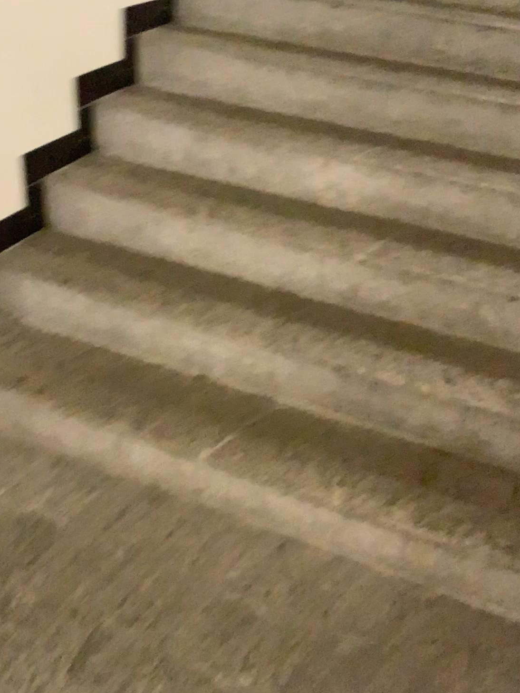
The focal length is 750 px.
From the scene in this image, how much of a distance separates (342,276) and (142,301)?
0.56 meters

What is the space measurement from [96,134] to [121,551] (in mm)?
1415

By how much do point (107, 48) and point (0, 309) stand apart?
3.13 feet

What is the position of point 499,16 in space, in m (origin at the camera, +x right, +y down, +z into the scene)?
(0.82, -1.13, 2.59)

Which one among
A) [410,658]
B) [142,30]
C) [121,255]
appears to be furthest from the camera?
[142,30]

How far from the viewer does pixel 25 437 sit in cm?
196

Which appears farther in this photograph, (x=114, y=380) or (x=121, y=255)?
(x=121, y=255)

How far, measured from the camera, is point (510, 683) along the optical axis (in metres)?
1.56

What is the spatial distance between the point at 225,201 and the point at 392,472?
3.23 ft

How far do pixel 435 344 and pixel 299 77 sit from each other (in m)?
1.06

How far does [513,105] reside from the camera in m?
2.38

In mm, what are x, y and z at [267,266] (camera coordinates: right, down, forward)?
(22, -229, 2145)

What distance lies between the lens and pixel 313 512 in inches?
68.8

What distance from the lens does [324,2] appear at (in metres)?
2.77

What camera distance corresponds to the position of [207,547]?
1.76 m

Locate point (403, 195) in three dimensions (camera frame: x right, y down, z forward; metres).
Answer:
(0.42, -0.44, 2.21)

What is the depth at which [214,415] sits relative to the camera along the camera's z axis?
75.7 inches

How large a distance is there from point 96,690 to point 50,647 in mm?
136

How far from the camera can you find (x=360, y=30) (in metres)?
2.62

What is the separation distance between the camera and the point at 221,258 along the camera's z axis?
7.18 ft

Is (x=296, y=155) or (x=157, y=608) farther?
(x=296, y=155)

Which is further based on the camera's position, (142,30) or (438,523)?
(142,30)

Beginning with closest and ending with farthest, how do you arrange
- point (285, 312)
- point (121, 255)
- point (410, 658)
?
point (410, 658) → point (285, 312) → point (121, 255)
